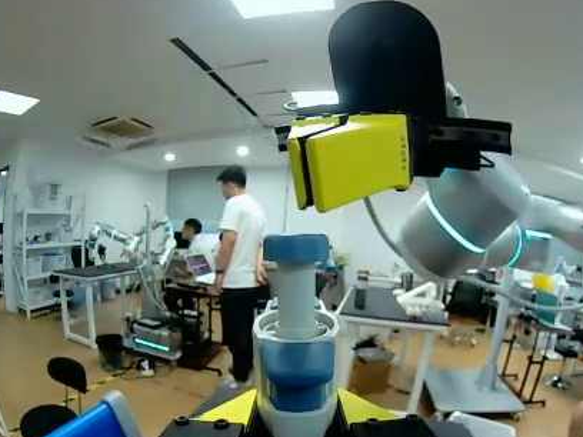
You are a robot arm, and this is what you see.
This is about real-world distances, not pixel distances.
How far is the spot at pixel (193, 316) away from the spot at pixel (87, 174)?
3.432 meters
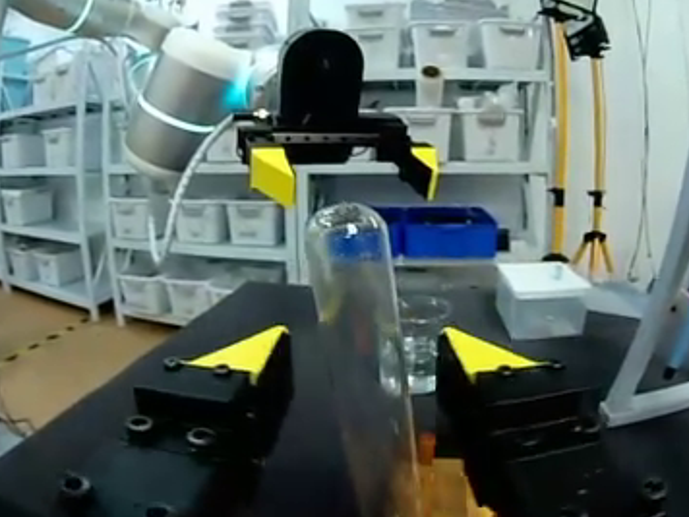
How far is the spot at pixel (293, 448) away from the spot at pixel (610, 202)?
2.444 meters
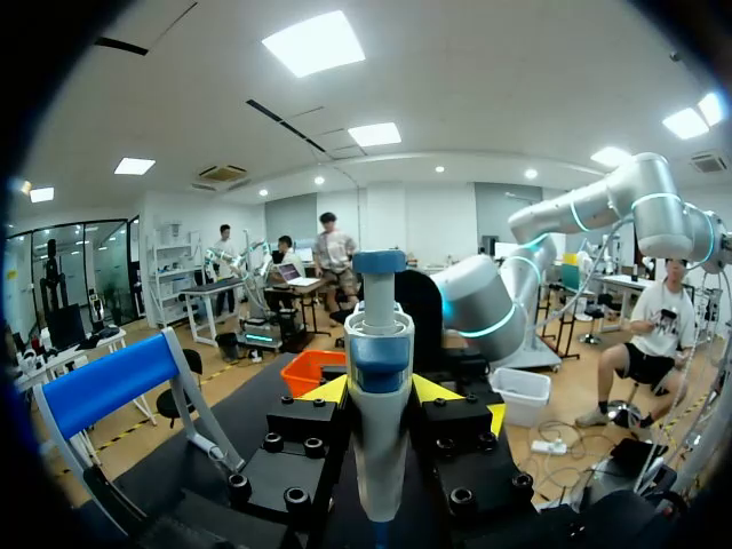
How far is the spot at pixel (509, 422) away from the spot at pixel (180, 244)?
5.351 meters
